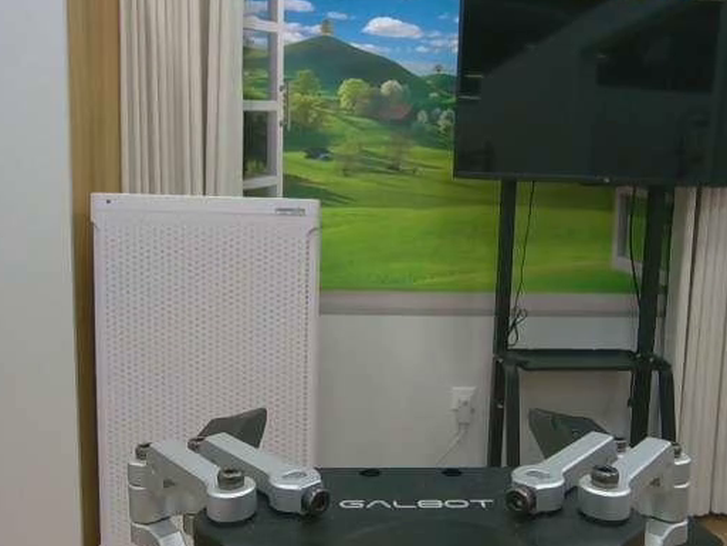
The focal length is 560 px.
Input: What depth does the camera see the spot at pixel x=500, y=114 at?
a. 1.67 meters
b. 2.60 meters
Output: a
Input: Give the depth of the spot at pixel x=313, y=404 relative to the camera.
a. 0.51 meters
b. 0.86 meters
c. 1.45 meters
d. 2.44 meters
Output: c
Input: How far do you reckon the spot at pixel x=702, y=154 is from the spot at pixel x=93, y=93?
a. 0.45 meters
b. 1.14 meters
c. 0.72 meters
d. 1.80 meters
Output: d
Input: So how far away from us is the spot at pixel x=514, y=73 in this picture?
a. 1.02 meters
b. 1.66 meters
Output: b
